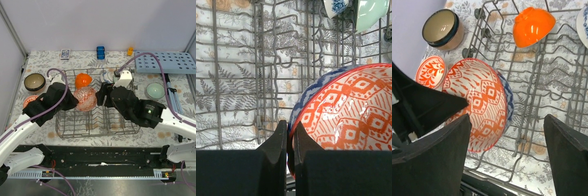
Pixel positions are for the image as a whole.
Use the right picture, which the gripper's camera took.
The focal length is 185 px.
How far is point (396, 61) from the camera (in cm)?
65.5
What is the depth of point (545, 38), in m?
0.495
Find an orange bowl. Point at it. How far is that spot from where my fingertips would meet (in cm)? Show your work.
Where the fingertips would meet: at (506, 118), depth ~ 14.9 cm
Orange bowl: at (532, 26), depth ~ 42.7 cm
Forward = object depth - fingertip depth = 42.7 - 14.9 = 27.8 cm
Right of the fingertips ~ 6.0 cm
Down from the fingertips ~ -18.1 cm
Total distance = sqrt(forward**2 + right**2 + down**2) = sqrt(27.8**2 + 6.0**2 + (-18.1)**2) = 33.7 cm
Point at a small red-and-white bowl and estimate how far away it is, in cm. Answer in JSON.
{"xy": [431, 71], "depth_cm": 59.8}
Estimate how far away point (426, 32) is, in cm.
57.4
